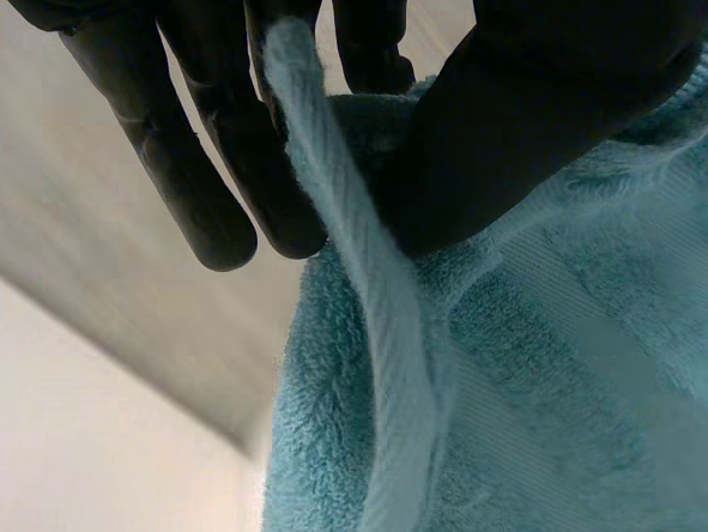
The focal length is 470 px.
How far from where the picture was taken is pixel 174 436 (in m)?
0.539

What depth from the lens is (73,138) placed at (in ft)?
1.700

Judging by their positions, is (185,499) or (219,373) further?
(219,373)

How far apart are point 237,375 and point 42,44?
44.1 centimetres

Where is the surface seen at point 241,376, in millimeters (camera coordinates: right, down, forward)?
(-151, 148, 627)

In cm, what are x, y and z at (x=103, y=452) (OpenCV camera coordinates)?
(-23.2, 17.2, 43.0)

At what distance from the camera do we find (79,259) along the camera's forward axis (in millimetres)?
548

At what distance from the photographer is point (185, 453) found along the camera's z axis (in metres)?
0.529

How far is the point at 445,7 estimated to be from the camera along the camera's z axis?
0.586 metres

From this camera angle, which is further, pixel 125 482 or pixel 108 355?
pixel 108 355

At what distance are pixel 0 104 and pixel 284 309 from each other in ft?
1.276

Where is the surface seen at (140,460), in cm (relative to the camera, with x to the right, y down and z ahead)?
(-21.0, 19.2, 45.9)

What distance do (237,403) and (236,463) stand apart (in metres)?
0.078

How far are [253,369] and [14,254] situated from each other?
31.2cm

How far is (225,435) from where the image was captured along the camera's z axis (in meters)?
0.630

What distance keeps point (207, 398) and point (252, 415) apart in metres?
0.065

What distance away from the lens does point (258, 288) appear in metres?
0.607

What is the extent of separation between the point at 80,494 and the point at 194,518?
0.117 meters

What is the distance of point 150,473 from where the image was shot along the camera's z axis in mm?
455

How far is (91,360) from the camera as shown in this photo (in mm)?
534

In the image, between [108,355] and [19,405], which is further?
[108,355]
